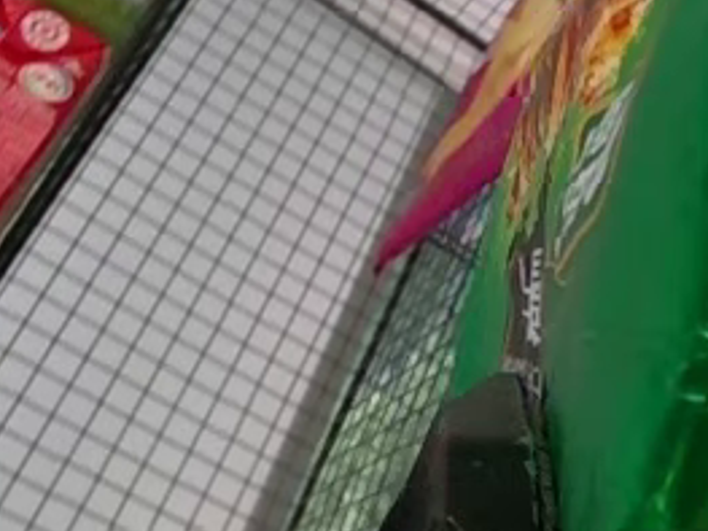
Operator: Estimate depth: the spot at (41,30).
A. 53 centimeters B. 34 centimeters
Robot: B
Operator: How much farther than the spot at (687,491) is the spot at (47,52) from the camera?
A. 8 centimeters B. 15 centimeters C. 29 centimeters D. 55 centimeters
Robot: C
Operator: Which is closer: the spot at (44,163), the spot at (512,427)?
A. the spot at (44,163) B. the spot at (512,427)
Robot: B
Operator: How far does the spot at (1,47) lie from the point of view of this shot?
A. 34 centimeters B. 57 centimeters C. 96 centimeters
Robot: A
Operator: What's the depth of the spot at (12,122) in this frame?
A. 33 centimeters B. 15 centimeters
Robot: A
